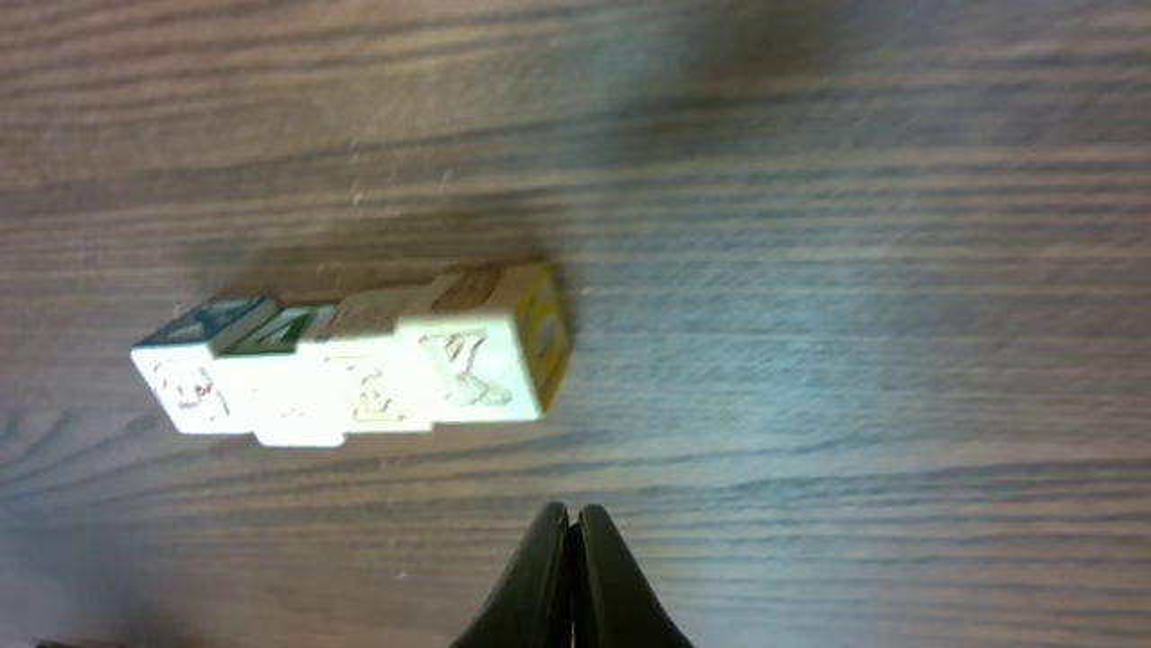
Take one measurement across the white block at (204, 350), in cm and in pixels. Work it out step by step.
True span ≈ 3.9 cm
Edges: (204, 305), (204, 432)
Span in the image = 432 − 305 = 127 px
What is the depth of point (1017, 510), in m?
0.154
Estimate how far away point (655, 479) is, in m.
0.180
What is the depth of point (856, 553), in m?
0.175
